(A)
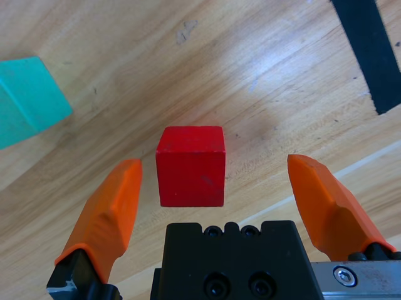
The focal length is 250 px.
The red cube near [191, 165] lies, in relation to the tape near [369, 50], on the left side of it in the image.
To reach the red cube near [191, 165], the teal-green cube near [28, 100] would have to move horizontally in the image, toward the right.
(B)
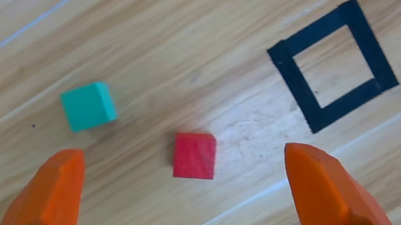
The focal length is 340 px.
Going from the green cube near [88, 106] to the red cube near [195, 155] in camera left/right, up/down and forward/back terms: 4.0 inches to the right, 1.9 inches down and 0.2 inches forward.
